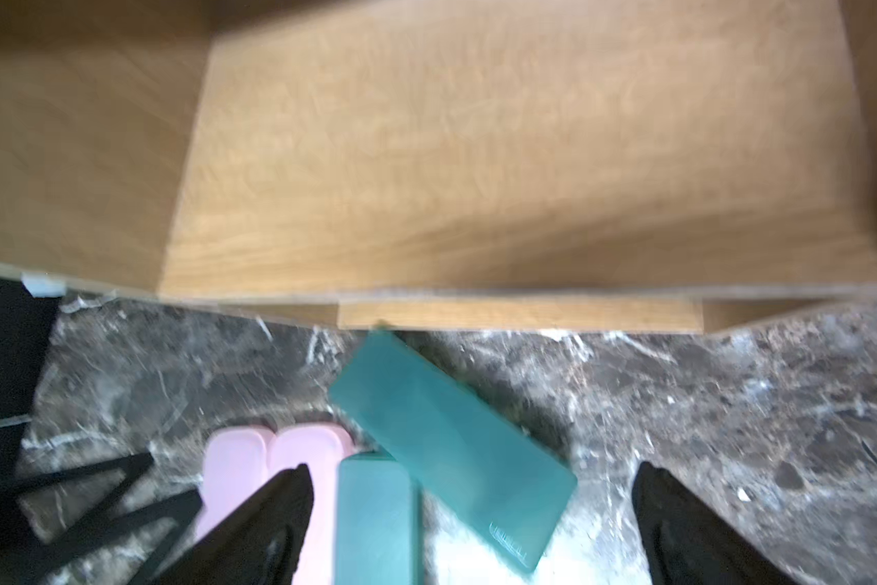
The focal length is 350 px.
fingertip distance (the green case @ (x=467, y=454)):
17.1 centimetres
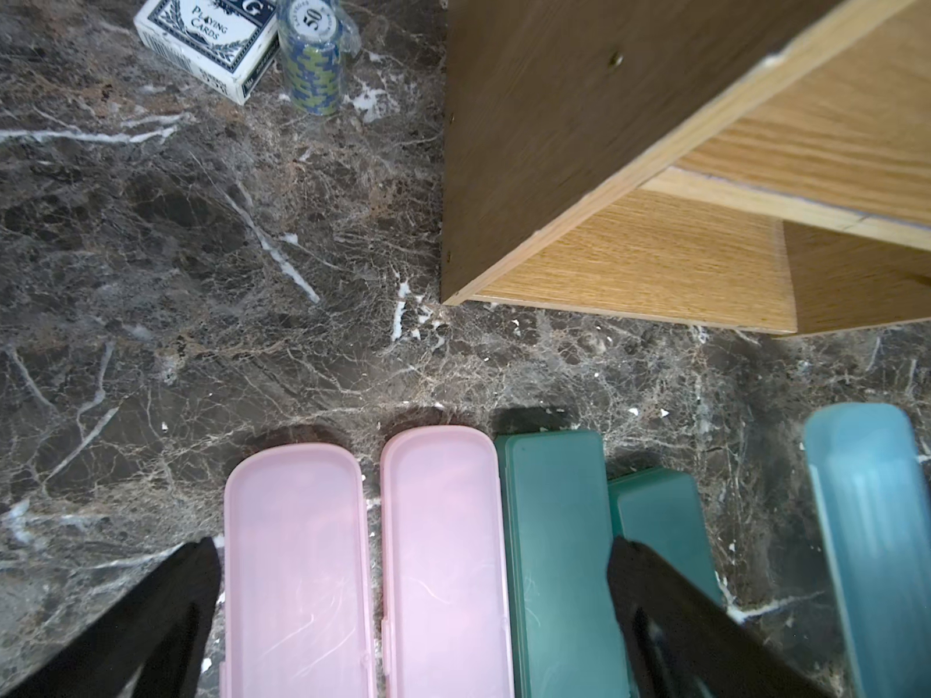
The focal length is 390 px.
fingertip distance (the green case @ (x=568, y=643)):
20.3 centimetres
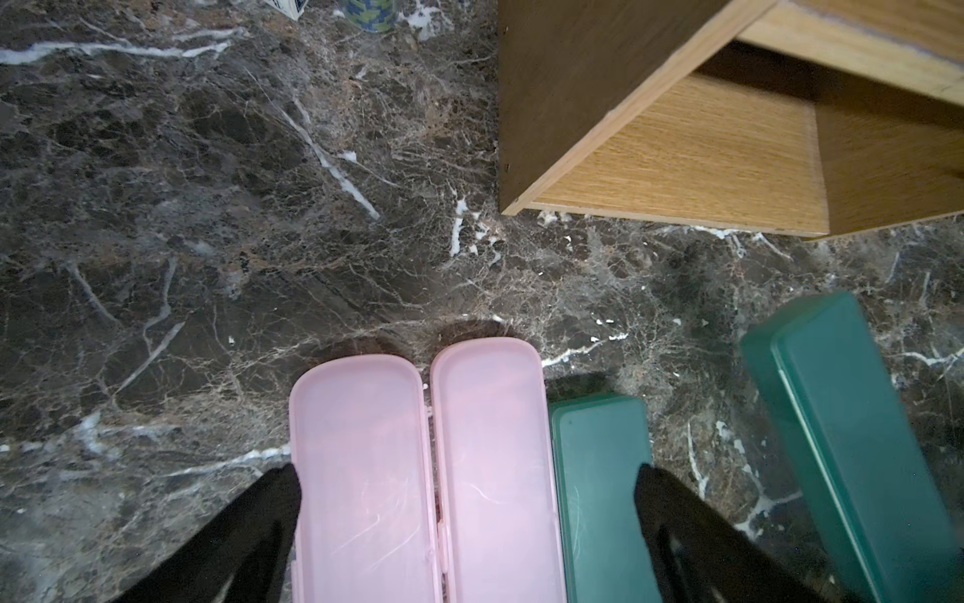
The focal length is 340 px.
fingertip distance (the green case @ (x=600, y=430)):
15.6 centimetres
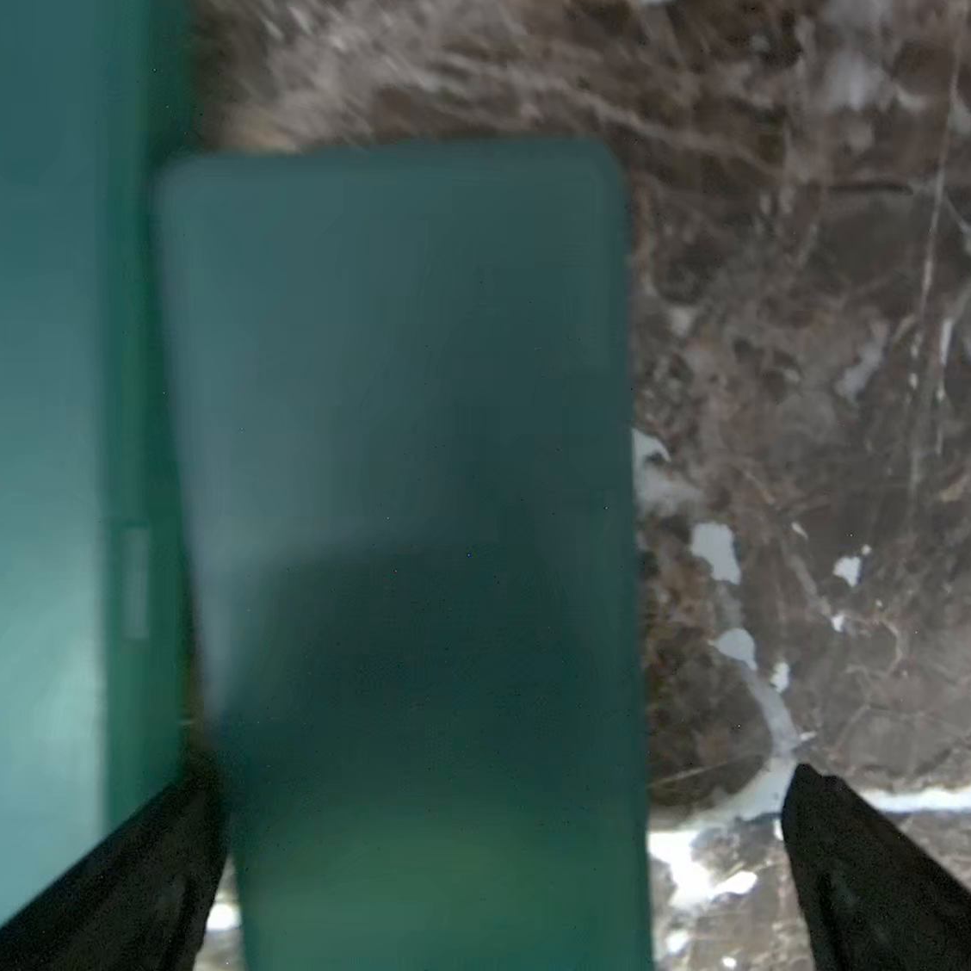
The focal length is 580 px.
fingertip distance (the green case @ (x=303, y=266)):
8.2 centimetres
